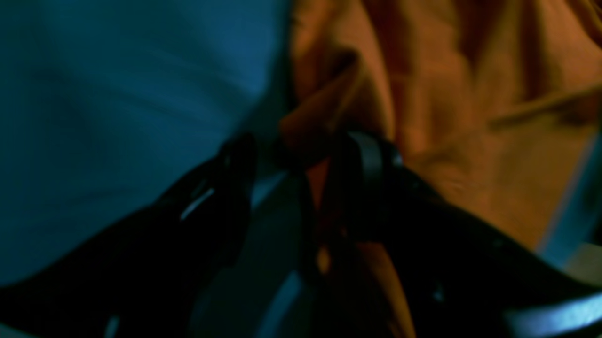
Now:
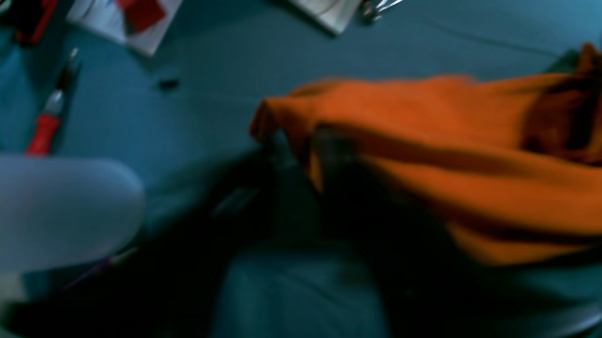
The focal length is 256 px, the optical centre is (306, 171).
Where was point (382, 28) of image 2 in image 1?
out of view
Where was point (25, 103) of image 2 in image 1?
out of view
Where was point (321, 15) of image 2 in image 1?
out of view
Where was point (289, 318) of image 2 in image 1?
out of view
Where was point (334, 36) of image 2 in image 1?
out of view
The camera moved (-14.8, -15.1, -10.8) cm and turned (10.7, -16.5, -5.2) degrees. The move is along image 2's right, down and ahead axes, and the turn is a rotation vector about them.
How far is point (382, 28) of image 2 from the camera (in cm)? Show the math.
Match in image 1: out of view, so can't triangulate
Depth by eye ~ 24.9 cm
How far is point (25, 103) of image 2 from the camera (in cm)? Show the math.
Match in image 1: out of view, so can't triangulate
Depth by eye ~ 23.1 cm
